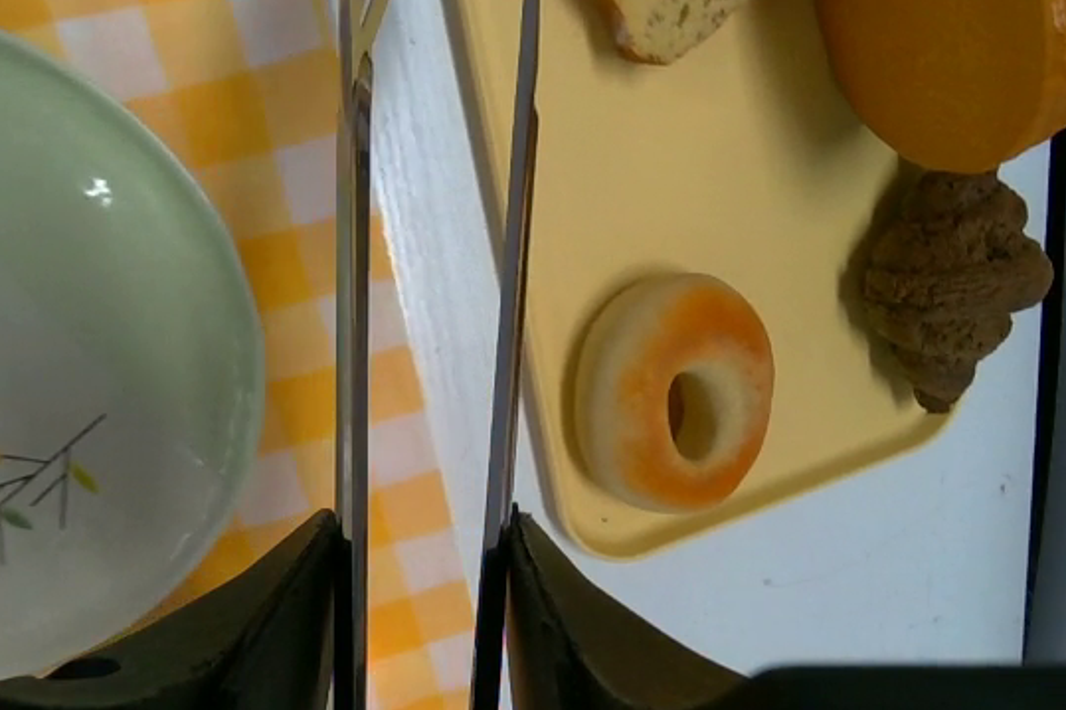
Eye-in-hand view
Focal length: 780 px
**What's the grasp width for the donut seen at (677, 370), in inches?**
I'd put it at 3.1 in.

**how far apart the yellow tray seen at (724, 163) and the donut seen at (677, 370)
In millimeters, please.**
Roughly 93 mm in a straight line.

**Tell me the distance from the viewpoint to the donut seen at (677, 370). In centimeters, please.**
It's 29.1 cm away.

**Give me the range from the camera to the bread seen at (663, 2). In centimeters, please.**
Depth: 26.2 cm.

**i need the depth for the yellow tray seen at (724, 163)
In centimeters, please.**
Close to 31.2 cm.

